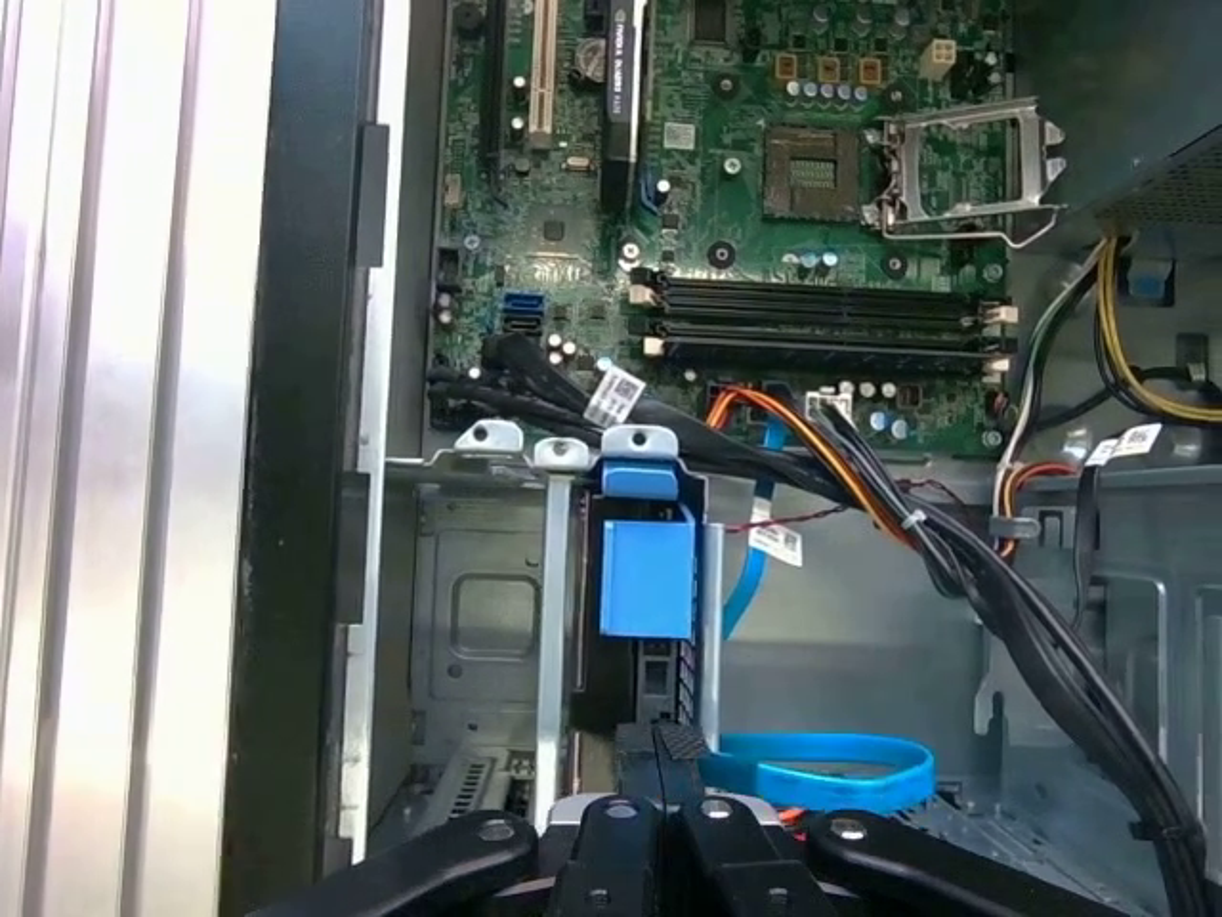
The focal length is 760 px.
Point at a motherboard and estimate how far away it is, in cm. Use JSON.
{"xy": [669, 172], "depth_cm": 32.5}
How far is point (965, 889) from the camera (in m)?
0.098
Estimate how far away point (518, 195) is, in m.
0.321
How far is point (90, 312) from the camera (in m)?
0.332
